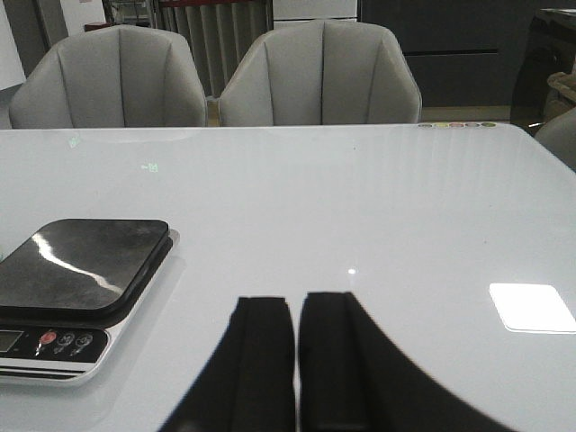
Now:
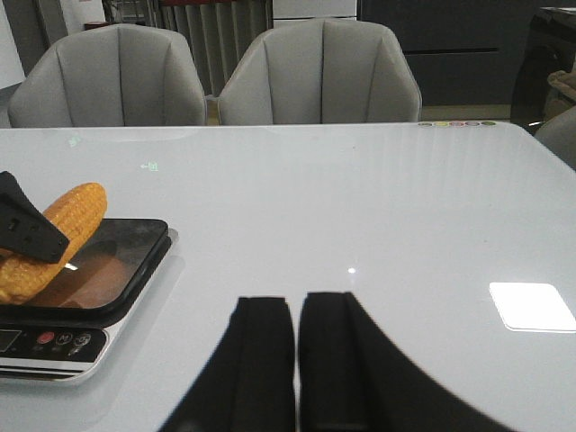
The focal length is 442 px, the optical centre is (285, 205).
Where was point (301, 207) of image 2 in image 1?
[302, 208]
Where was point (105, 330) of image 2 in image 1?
[107, 331]
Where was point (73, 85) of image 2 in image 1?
[73, 86]
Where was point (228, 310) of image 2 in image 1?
[228, 311]
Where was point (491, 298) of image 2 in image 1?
[491, 299]
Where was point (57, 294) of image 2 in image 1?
[58, 295]
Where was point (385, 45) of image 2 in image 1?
[385, 46]
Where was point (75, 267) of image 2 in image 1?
[76, 268]
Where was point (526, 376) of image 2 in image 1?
[525, 377]
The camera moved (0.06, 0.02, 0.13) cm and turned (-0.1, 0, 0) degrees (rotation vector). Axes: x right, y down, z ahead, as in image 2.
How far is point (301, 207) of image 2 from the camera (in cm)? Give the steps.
In image 1: (302, 208)
Lens distortion: small
With the camera's turn undone = (302, 208) rotated by (0.1, 0, 0) degrees = (302, 207)
Parallax in x = 302 - 301 = 1 px, too small to triangulate
Depth ≈ 55.9 cm
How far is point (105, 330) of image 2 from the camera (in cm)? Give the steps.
In image 1: (107, 331)
Lens distortion: small
With the camera's turn undone = (107, 331) rotated by (0.1, 0, 0) degrees = (107, 330)
Parallax in x = 107 - 105 = 2 px, too small to triangulate
Depth ≈ 33.8 cm
